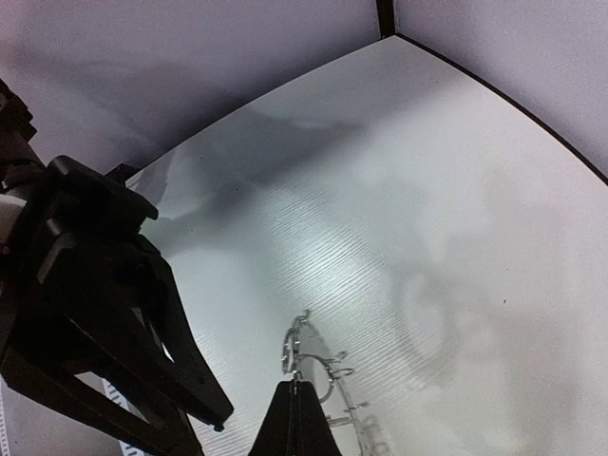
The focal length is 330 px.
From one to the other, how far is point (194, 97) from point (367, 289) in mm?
530

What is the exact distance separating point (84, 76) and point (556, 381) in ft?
2.837

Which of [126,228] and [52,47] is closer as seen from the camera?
[126,228]

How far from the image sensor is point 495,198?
40.0cm

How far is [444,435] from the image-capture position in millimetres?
274

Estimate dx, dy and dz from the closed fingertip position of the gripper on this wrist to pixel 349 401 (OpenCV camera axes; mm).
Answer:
(59, 139, 228)

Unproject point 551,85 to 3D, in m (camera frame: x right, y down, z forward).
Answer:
(0.435, -0.242, 0.397)

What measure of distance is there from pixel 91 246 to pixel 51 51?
57.9cm

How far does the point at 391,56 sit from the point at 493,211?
427 millimetres

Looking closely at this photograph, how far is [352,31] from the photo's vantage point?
699 mm

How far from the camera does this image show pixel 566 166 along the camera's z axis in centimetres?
38.8

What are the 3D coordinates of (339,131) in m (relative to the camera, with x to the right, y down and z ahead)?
(0.075, -0.165, 0.535)

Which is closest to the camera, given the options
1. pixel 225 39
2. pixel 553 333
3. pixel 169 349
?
pixel 169 349

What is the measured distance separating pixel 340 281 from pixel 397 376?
137 mm

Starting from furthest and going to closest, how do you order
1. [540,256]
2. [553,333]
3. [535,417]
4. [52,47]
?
[52,47] → [540,256] → [553,333] → [535,417]

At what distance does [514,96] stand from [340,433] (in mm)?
636

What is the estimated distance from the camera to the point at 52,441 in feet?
1.180

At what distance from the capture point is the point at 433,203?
1.382ft

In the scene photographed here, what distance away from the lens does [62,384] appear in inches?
3.38

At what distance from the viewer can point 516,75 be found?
1.510ft

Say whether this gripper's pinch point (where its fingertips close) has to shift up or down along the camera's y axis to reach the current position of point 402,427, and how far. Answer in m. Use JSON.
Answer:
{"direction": "down", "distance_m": 0.162}

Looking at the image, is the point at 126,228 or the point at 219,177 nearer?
the point at 126,228

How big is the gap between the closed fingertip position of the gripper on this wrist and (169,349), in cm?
5.6

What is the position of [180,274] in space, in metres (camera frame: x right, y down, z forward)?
(-0.172, 0.068, 0.466)

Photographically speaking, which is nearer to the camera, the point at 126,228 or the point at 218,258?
the point at 126,228

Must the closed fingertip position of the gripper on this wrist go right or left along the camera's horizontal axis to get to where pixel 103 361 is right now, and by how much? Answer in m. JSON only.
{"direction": "left", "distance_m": 0.084}

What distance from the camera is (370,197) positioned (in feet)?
1.484
